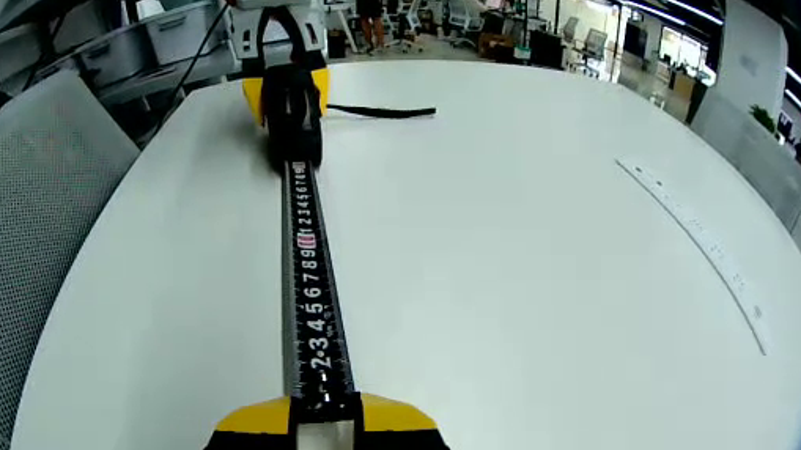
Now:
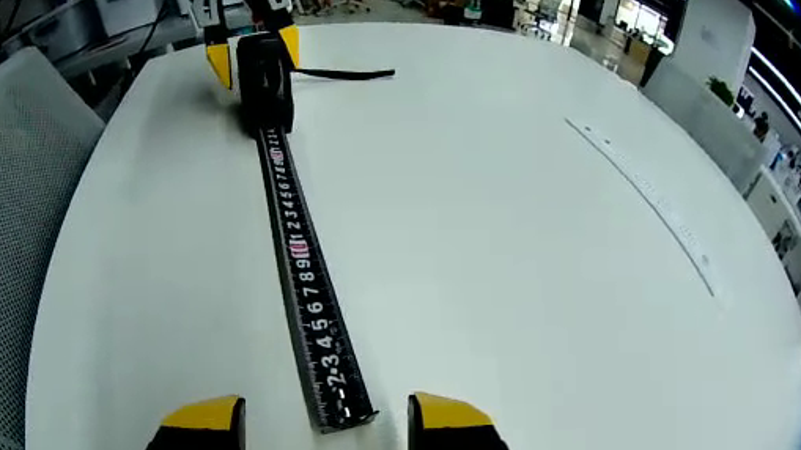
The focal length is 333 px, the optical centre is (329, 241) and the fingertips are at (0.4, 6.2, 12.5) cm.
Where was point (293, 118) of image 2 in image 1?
[322, 152]
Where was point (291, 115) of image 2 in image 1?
[320, 149]
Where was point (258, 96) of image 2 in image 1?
[284, 127]
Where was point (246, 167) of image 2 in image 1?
[268, 200]
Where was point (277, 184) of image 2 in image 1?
[296, 217]
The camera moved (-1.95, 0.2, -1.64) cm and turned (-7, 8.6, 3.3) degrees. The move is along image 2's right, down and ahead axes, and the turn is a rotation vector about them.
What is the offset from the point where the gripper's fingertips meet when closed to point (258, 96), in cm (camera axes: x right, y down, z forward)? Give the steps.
Match in image 1: (284, 127)
Lens distortion: too large to triangulate
Estimated depth ≈ 26.1 cm
Right of the camera ≈ -6.1 cm
Down from the camera ≈ -12.4 cm
From the fingertips = (right, down, depth) − fingertips = (-6.1, -12.4, 26.1) − (0.4, 6.2, 12.5) = (-6.5, -18.6, 13.6) cm
Would closing now pinch that exact spot? no
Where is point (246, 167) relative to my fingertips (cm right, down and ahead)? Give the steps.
Match in image 1: (268, 200)
Lens distortion: too large to triangulate
Estimated depth ≈ 25.8 cm
Right of the camera ≈ -6.7 cm
Down from the camera ≈ -6.0 cm
From the fingertips = (right, down, depth) − fingertips = (-6.7, -6.0, 25.8) − (0.4, 6.2, 12.5) = (-7.1, -12.2, 13.3) cm
Would closing now pinch that exact spot? no
